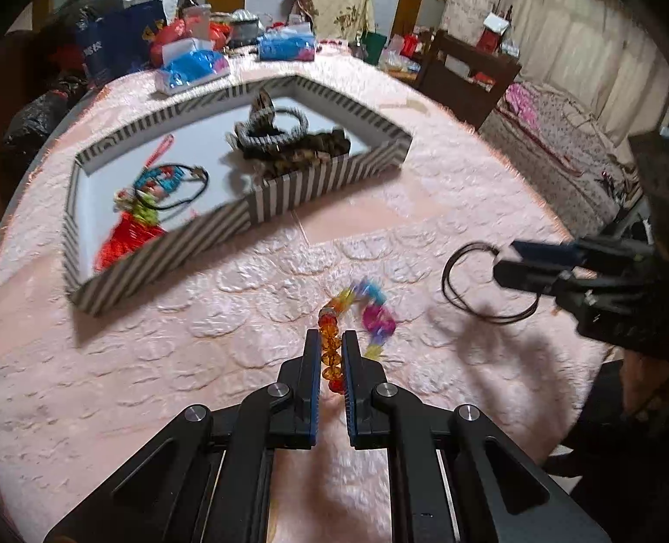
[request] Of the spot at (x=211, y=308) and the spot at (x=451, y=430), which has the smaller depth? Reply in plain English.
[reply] The spot at (x=451, y=430), it seems.
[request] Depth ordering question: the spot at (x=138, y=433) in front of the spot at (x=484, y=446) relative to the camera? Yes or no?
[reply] no
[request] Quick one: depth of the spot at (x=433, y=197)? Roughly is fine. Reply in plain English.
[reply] The camera is 25 cm from the spot at (x=433, y=197).
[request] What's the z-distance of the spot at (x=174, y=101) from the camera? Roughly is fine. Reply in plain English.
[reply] 33 cm from the camera.
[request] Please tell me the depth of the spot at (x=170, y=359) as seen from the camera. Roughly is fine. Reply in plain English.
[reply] That's 14 cm.
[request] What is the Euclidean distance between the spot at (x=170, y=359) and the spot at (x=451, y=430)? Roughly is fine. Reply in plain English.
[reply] Around 16 cm.
